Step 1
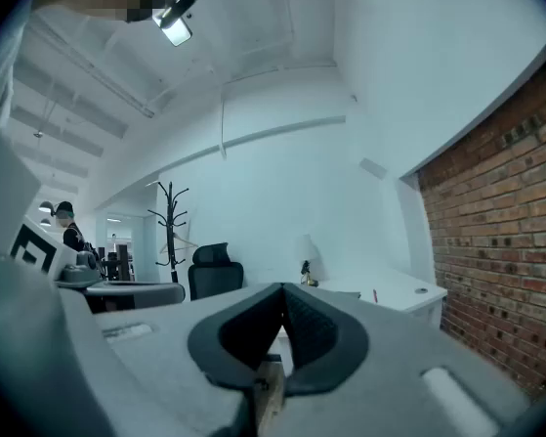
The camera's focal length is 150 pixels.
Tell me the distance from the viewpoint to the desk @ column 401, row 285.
Around 25.1 in.

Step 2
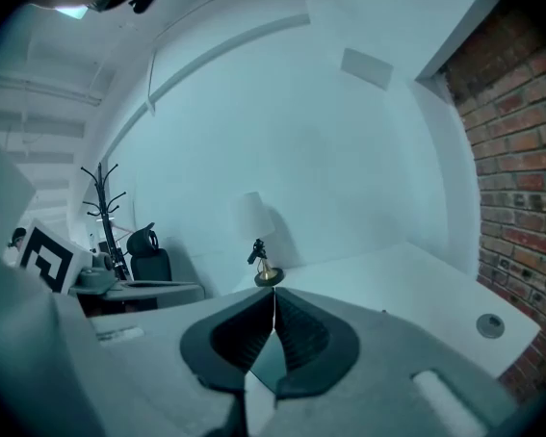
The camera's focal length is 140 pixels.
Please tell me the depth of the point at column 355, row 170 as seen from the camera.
The depth is 22.1 in.

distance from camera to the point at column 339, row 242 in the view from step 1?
The camera is 43.8 in from the point at column 339, row 242 in the view from step 1.

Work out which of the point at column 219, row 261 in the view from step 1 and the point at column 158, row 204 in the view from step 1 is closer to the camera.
The point at column 219, row 261 in the view from step 1 is in front.

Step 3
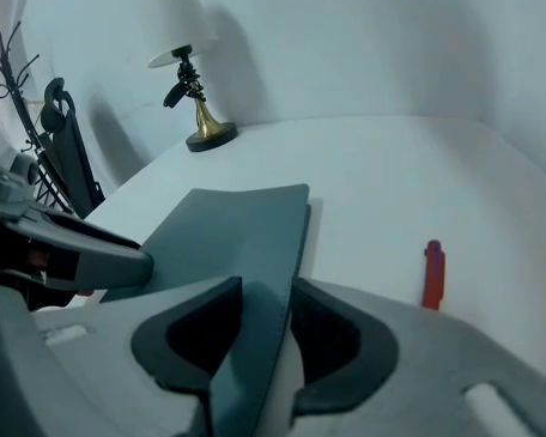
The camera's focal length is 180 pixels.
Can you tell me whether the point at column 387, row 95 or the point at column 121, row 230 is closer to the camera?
The point at column 121, row 230 is closer.

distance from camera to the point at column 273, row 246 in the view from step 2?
Maybe 27.5 in.

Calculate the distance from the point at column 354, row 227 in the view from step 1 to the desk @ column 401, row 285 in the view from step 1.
They're about 22.3 in apart.

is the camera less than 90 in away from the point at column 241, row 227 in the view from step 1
Yes.

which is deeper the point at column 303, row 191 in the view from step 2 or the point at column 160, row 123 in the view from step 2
That's the point at column 160, row 123 in the view from step 2.

